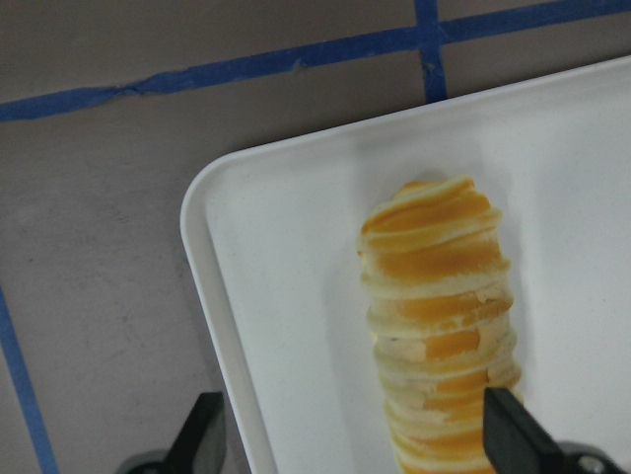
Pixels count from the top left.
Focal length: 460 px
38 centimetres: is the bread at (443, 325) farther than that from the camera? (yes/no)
No
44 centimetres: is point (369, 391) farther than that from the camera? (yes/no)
No
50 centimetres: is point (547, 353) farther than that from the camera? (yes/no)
No
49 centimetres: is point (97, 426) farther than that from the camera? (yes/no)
No
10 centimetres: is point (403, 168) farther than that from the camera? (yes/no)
Yes
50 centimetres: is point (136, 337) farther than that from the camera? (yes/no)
No
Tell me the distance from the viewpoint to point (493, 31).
20.9 centimetres
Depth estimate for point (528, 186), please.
22.0 centimetres
